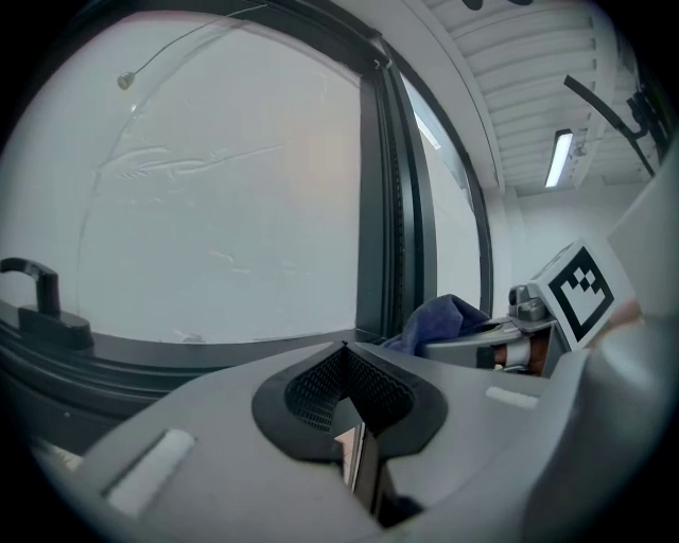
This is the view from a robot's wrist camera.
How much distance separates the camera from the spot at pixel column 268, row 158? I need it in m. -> 0.183 metres
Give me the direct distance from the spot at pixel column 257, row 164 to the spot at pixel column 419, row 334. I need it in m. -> 0.283 metres
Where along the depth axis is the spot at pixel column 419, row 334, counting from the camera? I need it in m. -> 0.152 metres
